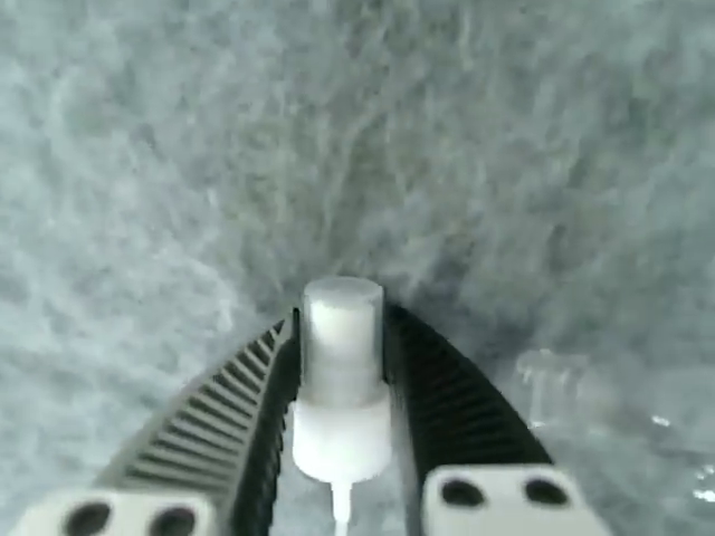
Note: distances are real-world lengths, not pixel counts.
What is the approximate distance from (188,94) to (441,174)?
57 mm

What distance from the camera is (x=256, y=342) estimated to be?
115 millimetres

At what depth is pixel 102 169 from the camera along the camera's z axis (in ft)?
0.37

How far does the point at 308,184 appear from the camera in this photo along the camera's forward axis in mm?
112

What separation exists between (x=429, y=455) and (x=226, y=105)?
0.08 m

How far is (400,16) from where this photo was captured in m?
0.10

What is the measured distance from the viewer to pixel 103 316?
12.2 cm

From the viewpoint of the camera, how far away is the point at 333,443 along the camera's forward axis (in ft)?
0.39

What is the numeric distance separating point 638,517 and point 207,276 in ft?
0.43

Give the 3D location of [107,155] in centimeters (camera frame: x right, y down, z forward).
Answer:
(-5.4, -2.6, 11.1)

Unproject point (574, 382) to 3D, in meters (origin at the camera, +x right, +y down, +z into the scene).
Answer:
(0.054, 0.027, 0.125)

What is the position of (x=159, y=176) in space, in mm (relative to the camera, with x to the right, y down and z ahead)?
(-44, -21, 112)

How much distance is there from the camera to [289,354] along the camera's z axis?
0.372 feet

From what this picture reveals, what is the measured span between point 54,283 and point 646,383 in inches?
5.71

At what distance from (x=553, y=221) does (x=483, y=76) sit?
0.115ft

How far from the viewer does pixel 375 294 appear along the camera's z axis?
0.374 feet

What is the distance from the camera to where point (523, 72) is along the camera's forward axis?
0.340 feet

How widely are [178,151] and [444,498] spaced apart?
0.286ft
